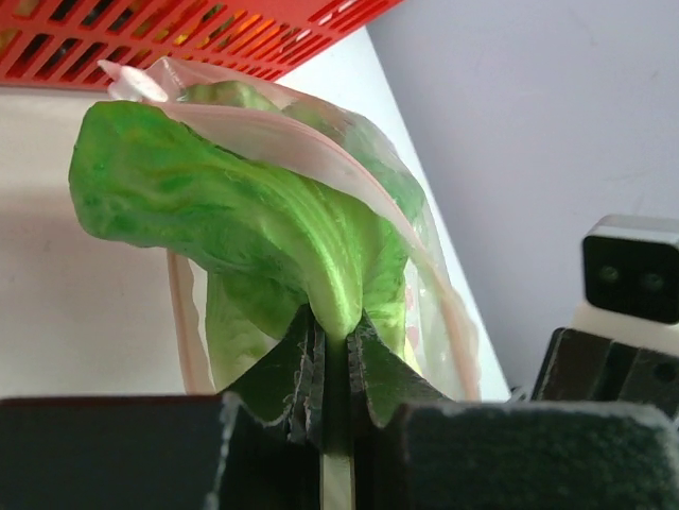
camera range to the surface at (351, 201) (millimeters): 132
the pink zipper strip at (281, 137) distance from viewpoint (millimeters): 127
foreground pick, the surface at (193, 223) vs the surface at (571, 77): surface at (193, 223)
